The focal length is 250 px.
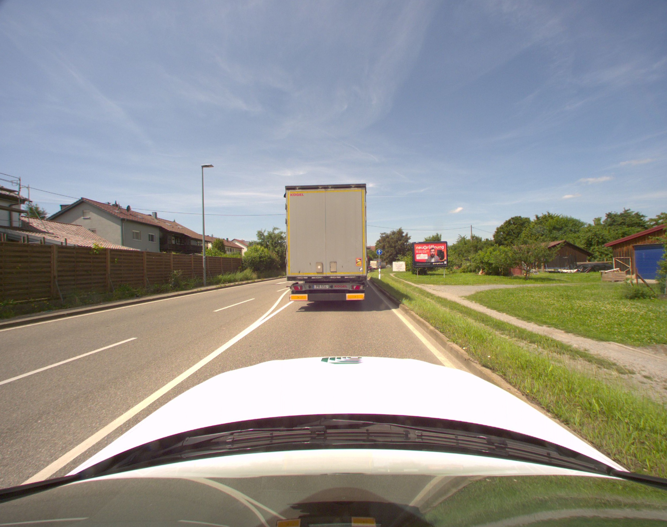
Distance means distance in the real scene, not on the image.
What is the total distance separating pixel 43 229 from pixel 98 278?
20.4 metres

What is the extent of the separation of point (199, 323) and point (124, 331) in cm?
150

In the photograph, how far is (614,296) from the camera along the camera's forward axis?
11.5 m

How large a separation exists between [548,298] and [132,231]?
43576mm

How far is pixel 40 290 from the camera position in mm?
8062

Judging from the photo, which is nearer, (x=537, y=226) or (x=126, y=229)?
(x=126, y=229)

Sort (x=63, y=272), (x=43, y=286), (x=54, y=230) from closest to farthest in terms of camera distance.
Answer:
(x=43, y=286), (x=63, y=272), (x=54, y=230)

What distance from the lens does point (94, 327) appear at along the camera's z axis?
20.3ft

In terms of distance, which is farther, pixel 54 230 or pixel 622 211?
pixel 622 211

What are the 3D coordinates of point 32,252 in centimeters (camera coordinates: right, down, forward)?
(-964, -29, 786)

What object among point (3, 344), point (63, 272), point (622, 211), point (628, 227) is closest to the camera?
point (3, 344)

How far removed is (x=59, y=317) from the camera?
24.1ft

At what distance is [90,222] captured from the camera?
31.2 m

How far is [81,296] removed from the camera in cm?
920

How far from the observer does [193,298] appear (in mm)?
11535

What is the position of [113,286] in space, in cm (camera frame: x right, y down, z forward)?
(-945, 101, 1052)

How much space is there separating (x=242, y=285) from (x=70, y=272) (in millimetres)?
9516

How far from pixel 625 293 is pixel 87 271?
22398 millimetres

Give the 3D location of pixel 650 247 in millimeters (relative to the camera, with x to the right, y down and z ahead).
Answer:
(28902, -1307, 23102)

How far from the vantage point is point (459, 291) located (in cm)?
1638

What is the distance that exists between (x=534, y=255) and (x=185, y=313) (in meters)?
28.8

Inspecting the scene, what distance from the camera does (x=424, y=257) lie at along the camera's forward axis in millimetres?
27762
